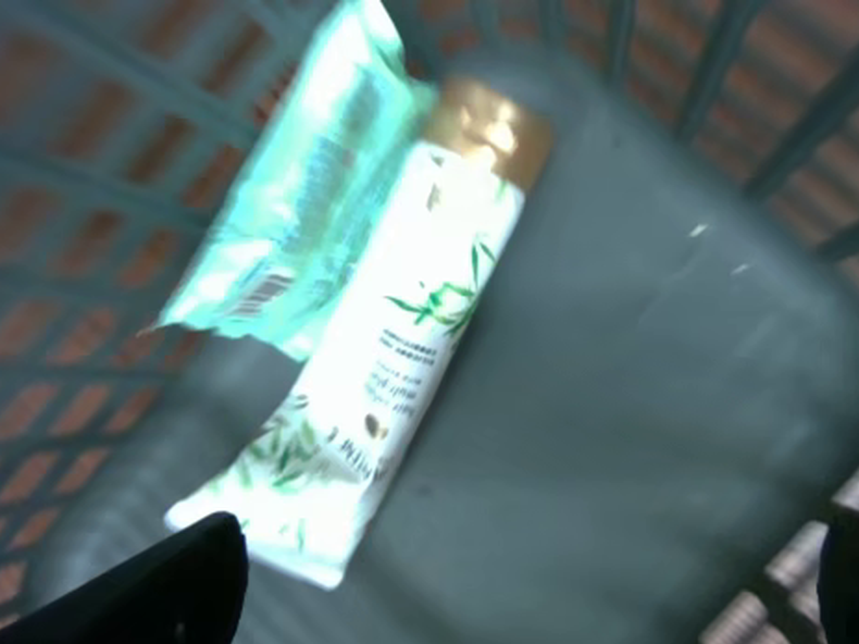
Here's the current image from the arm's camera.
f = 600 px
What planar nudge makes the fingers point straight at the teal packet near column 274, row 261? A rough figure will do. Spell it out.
Left: nine centimetres, up: zero centimetres
